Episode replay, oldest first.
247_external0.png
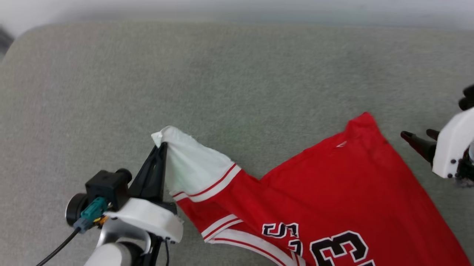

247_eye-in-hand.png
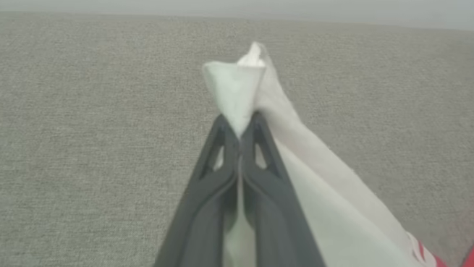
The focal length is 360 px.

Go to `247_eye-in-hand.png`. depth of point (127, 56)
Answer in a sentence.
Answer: Relative to the camera, point (127, 56) sits at a depth of 13.6 inches.
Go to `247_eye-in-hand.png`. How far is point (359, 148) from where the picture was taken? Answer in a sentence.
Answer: Along the camera's viewing axis, point (359, 148) is 10.8 inches out.
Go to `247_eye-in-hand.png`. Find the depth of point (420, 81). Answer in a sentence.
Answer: The estimated depth of point (420, 81) from the camera is 13.6 inches.
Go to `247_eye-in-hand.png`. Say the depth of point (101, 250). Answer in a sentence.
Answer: Point (101, 250) has a depth from the camera of 8.3 inches.
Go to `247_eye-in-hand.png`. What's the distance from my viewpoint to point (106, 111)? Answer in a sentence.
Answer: The distance from the camera to point (106, 111) is 11.2 inches.
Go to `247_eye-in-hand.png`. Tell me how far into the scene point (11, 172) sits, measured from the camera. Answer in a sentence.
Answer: The depth at point (11, 172) is 9.5 inches.
